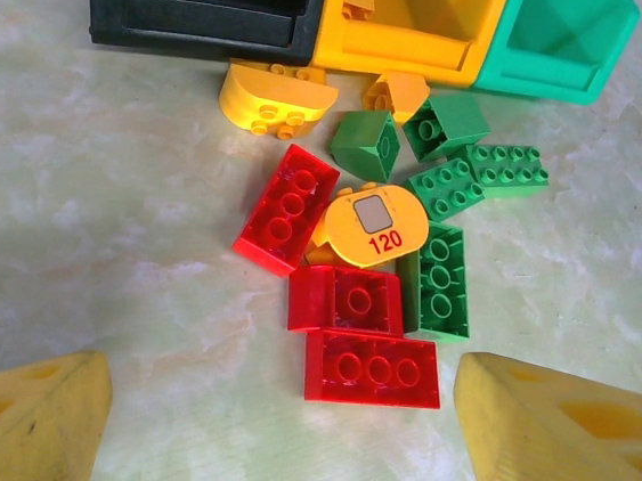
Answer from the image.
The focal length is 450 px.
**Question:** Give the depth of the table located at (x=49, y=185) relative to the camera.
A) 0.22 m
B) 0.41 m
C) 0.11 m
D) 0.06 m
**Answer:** A

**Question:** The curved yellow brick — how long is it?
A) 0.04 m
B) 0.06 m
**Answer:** B

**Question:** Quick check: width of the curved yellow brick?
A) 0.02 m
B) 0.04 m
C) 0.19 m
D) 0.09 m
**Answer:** B

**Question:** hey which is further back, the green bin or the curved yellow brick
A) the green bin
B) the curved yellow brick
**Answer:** A

